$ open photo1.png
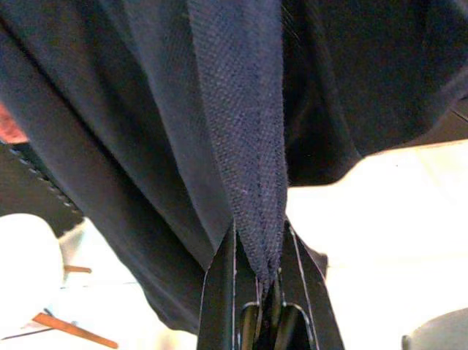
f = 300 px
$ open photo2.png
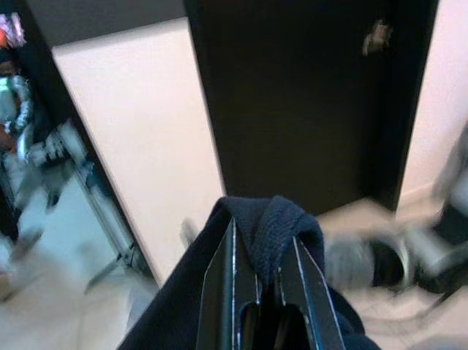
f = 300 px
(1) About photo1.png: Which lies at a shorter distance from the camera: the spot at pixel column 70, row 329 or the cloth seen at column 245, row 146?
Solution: the cloth seen at column 245, row 146
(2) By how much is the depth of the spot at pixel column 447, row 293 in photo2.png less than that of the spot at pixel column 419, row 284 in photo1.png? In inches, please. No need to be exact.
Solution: 20 inches
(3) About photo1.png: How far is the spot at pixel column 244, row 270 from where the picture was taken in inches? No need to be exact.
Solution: 3 inches
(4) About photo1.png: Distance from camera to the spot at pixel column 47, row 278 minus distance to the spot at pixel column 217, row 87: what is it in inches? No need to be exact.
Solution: 25 inches
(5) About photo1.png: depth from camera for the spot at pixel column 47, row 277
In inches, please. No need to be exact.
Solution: 27 inches
